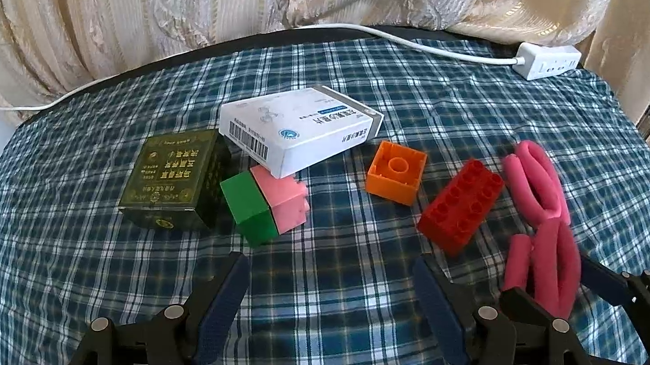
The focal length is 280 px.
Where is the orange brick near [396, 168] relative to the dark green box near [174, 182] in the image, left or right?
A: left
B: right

B

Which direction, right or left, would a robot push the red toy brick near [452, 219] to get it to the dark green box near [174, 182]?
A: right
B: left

B

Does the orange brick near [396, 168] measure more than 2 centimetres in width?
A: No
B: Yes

B

